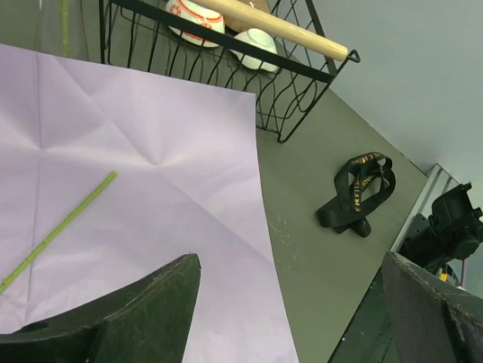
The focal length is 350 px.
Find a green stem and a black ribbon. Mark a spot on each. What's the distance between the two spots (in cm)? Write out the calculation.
Green stem: at (7, 281), depth ≈ 32.0 cm
Black ribbon: at (345, 212), depth ≈ 57.4 cm
Gap in the image plane ≈ 36.0 cm
Depth gap = 57.4 − 32.0 = 25.4 cm
Distance = √(gap in the image plane² + depth gap²) = √(36.0² + 25.4²) = 44.1 cm
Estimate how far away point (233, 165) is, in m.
0.52
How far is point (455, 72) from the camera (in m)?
0.69
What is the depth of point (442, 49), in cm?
67.9
